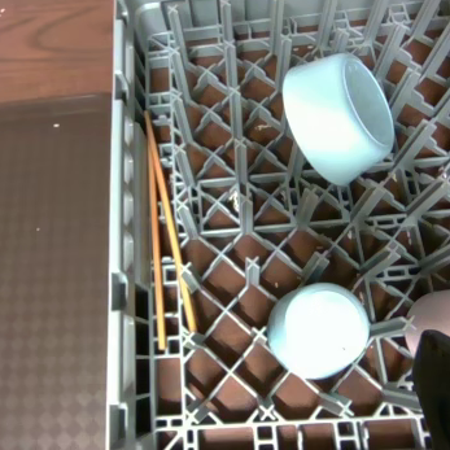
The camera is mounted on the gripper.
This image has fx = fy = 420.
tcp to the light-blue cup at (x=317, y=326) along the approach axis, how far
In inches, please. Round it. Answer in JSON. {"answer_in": 6}
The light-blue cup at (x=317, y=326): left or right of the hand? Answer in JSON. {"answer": "right"}
